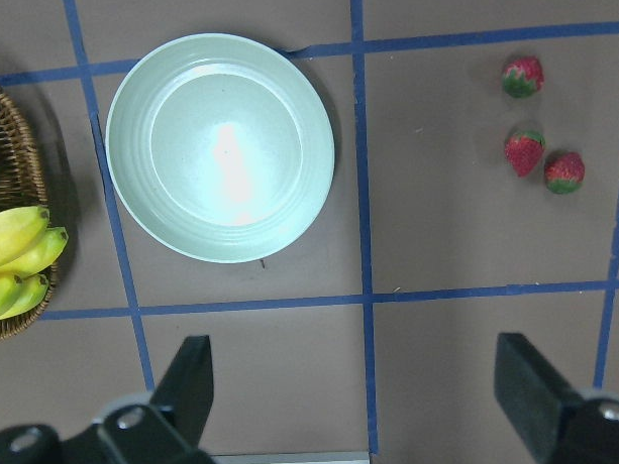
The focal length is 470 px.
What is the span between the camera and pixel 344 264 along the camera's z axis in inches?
18.15

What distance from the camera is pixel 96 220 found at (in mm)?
458

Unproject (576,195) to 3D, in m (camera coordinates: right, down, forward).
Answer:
(0.246, -0.034, 0.430)

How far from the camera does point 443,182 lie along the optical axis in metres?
0.431

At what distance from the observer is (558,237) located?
0.443 metres

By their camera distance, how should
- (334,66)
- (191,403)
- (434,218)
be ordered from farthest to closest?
(434,218) → (334,66) → (191,403)

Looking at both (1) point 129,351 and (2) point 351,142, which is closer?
(2) point 351,142

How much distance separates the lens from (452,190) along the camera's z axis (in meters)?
0.433

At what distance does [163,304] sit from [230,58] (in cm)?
25.1

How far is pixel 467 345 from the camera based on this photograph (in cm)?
48.4

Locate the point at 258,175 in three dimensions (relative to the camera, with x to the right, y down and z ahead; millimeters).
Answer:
(-47, -52, 430)

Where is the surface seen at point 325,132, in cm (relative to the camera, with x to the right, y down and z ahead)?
(1.4, -8.5, 40.2)

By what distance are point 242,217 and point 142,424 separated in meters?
0.349

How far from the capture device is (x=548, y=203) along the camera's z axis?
17.06 inches

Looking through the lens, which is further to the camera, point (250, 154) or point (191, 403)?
point (250, 154)

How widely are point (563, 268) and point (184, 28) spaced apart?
0.412 meters

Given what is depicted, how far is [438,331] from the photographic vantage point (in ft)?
1.576

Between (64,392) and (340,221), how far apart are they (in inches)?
14.26

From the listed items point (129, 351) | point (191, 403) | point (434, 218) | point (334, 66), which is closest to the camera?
point (191, 403)

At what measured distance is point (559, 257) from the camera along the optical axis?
1.475 feet

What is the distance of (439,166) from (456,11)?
5.10 inches

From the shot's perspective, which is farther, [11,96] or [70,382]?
[70,382]

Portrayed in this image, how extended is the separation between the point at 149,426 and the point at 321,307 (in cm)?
38.4
